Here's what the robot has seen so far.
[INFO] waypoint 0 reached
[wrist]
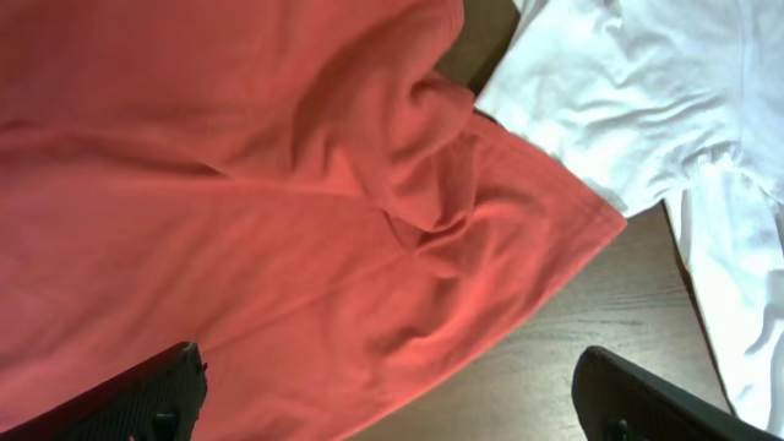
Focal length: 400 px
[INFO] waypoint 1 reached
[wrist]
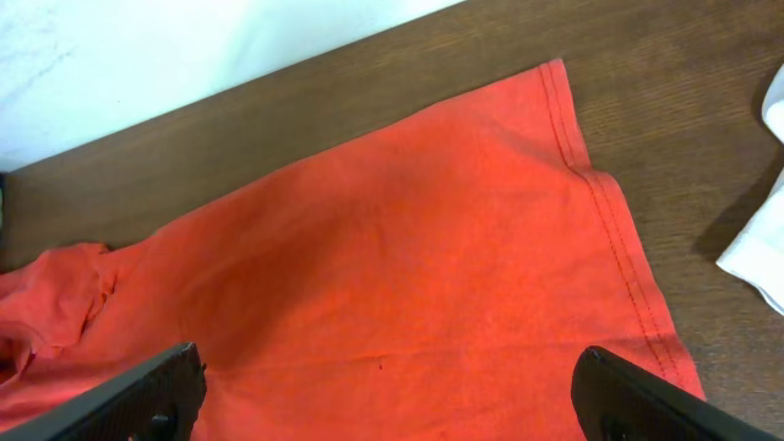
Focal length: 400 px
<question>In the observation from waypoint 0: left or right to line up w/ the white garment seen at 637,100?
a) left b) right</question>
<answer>b</answer>
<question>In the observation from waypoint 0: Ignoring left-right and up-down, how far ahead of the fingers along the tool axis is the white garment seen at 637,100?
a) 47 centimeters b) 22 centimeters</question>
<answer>b</answer>
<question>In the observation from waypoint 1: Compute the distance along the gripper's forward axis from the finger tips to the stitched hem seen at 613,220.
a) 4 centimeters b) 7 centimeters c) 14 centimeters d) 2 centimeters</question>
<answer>c</answer>
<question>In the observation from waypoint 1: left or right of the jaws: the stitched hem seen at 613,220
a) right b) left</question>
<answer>a</answer>
